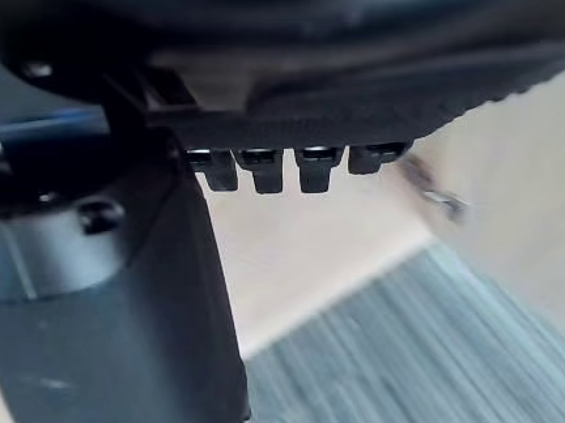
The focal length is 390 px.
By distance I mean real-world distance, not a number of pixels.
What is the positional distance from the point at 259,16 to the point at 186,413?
0.059m

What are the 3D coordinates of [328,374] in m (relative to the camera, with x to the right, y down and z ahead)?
(0.072, 0.251, 0.586)

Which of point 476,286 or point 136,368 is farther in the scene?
point 476,286

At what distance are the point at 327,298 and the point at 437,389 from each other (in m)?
0.199

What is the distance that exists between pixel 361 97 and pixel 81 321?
0.169 ft

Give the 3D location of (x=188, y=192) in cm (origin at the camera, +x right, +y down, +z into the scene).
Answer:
(-1.5, -0.3, 6.3)

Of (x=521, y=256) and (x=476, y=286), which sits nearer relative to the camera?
(x=521, y=256)

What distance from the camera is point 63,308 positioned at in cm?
5.0

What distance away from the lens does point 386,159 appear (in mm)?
103

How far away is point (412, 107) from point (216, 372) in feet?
0.184

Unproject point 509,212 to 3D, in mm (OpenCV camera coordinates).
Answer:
(196, 1, 347)

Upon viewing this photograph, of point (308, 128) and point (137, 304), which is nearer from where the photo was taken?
point (137, 304)

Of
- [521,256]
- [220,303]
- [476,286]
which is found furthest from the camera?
[476,286]

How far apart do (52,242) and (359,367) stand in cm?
59.7

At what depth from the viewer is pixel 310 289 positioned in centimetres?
59.6

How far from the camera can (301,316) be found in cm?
59.2

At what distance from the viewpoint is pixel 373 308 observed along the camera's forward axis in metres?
0.611

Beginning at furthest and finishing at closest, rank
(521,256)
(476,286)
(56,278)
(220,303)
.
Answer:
(476,286) → (521,256) → (220,303) → (56,278)

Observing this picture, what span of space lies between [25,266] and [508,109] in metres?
0.284

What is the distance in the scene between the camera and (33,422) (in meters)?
0.056

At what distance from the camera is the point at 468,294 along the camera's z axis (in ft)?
1.905

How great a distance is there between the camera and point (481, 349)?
543 mm

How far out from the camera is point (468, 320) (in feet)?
1.851
